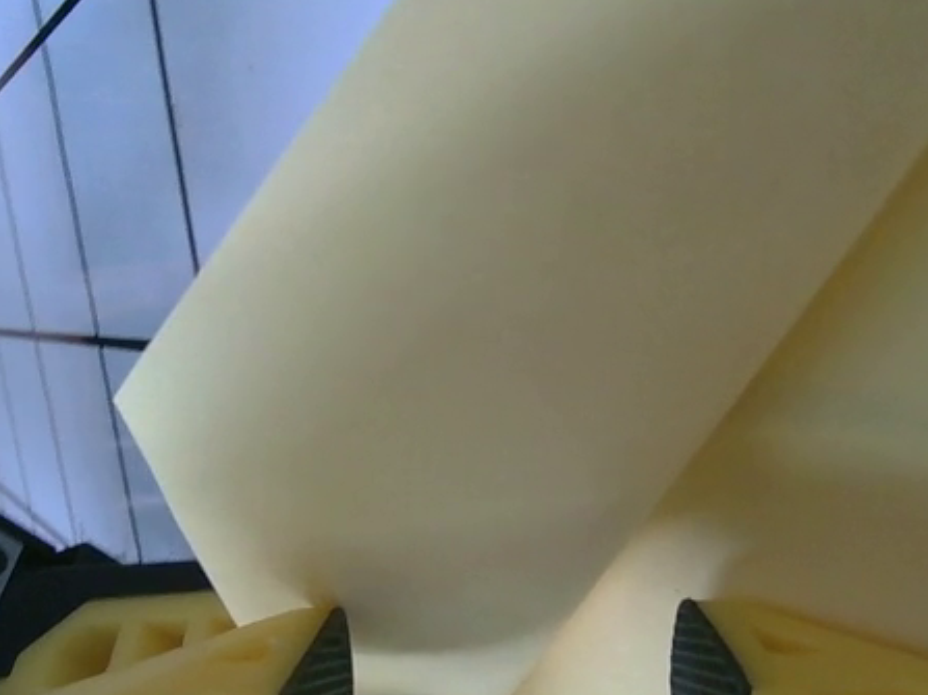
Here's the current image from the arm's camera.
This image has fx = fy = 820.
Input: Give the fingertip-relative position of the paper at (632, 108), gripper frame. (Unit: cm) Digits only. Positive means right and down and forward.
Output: [1.0, -5.9, 0.3]
